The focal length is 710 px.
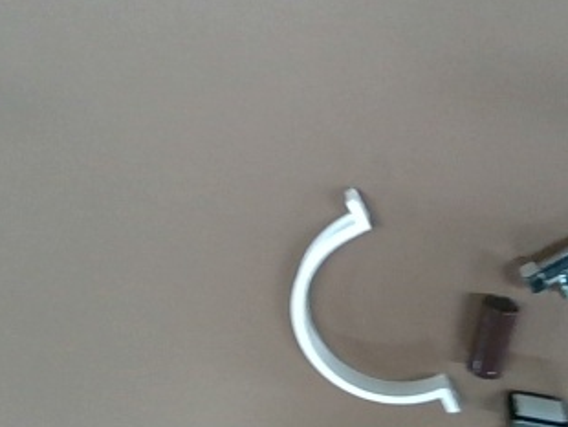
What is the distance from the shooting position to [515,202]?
520 mm

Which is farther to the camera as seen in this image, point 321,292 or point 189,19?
point 321,292

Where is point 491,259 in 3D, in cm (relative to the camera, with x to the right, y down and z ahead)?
(16.2, 3.6, 53.7)

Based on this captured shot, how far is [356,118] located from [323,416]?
25.9 centimetres

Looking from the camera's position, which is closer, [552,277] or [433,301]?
[552,277]

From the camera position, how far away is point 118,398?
62.7 centimetres

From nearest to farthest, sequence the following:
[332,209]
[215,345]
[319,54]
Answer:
[319,54] < [332,209] < [215,345]

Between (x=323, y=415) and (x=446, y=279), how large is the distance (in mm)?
162

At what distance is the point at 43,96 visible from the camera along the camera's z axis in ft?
1.803

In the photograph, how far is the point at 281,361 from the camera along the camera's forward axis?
23.33 inches

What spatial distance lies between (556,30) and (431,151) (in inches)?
4.77

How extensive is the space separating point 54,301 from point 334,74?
0.297m

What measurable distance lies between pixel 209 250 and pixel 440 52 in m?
0.233

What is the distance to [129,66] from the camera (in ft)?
1.747

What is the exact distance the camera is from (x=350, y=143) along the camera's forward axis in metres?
0.526

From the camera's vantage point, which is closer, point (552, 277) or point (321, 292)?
point (552, 277)

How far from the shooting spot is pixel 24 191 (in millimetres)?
577

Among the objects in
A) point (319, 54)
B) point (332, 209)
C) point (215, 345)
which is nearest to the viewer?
point (319, 54)

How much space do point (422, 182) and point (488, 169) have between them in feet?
0.164

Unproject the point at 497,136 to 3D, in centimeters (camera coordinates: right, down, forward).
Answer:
(15.6, -5.6, 50.7)

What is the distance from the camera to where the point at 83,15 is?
52.6 cm

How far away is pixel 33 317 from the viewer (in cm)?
61.2

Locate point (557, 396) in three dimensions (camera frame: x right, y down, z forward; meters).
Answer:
(0.228, 0.153, 0.565)
